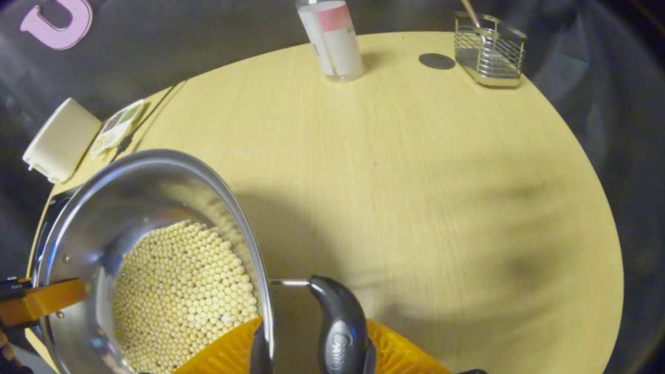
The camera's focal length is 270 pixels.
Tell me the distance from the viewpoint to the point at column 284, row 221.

Roughly 25.3 cm.

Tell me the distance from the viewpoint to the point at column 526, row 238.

Roughly 19.3 cm.

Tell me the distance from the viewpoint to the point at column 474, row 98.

Roughly 30.1 cm.

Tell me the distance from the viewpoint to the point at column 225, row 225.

Roughly 19.2 cm.

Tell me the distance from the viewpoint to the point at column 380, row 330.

Roughly 11.3 cm.

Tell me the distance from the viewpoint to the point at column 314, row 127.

Roughly 31.8 cm.

